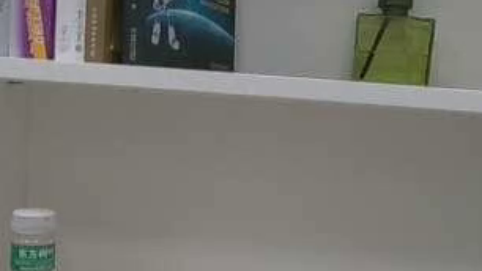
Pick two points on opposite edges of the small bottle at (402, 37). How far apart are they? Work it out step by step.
True span ≈ 8.5 cm
Edges: (357, 34), (432, 40)
Span in the image = √((432 − 357)² + (40 − 34)²) = 75 px
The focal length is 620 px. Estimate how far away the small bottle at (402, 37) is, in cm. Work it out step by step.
Depth = focal length × true span ÷ span in the image = 620 × 8.5 ÷ 75 = 70.3 cm
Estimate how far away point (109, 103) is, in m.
0.769
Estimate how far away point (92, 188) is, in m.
0.783
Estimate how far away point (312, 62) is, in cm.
74.9
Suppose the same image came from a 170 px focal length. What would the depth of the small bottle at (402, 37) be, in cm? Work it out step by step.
Depth = focal length × true span ÷ span in the image = 170 × 8.5 ÷ 75 = 19.3 cm
